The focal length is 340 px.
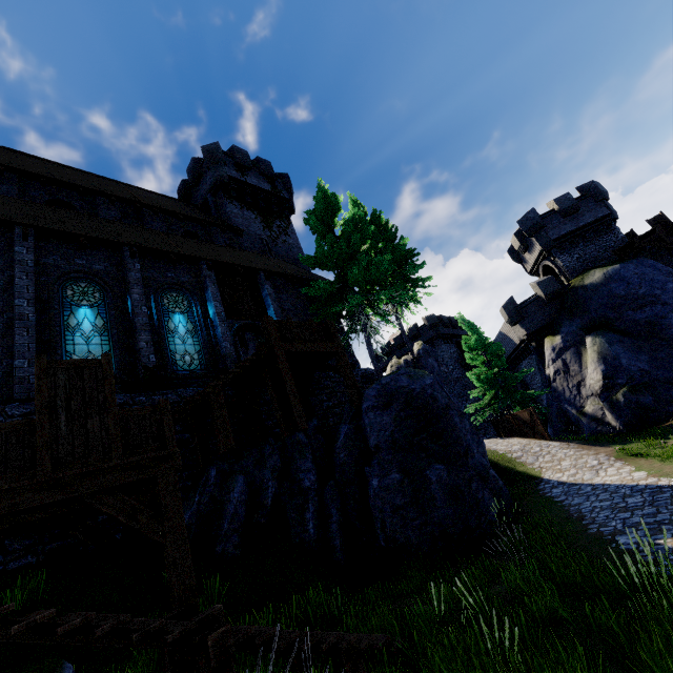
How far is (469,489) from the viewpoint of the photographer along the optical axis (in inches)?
449

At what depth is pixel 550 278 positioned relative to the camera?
26.7 meters

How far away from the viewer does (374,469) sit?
11.4 meters

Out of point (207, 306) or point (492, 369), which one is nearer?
point (207, 306)

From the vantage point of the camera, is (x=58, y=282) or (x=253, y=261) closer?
(x=58, y=282)

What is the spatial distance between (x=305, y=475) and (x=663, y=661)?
28.3 ft

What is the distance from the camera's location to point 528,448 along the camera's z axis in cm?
1877

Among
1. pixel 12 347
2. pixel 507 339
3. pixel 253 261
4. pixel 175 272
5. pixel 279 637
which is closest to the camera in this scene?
pixel 279 637

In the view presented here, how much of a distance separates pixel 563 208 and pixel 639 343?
43.2ft

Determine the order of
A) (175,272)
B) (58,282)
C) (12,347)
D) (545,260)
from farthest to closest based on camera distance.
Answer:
(545,260)
(175,272)
(58,282)
(12,347)

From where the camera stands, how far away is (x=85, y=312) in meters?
11.1

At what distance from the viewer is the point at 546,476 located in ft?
49.7

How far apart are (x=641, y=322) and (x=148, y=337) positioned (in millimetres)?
27350

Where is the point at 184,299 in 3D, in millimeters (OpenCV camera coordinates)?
(-6269, -1540, 13883)

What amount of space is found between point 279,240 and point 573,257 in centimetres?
2373

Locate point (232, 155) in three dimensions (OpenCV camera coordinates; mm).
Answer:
(-8037, -14075, 26109)

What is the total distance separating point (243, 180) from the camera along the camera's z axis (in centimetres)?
2536

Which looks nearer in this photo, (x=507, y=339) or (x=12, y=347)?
(x=12, y=347)

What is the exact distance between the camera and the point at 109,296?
1185cm

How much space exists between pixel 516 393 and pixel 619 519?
16332 millimetres

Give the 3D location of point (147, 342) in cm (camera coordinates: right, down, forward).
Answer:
(-642, 20, 1145)

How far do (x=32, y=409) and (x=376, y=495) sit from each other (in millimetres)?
10060

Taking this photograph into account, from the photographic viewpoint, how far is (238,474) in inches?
379
